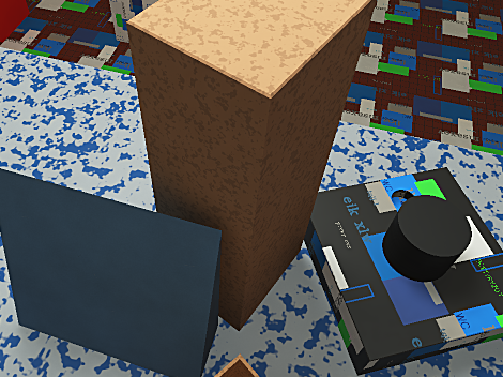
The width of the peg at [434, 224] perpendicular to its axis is 4.7cm.
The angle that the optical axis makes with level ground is 54°.
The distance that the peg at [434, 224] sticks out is 3.7cm.
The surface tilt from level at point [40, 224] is 72°.
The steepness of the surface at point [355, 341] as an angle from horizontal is 89°.
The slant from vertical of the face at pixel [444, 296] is 90°.
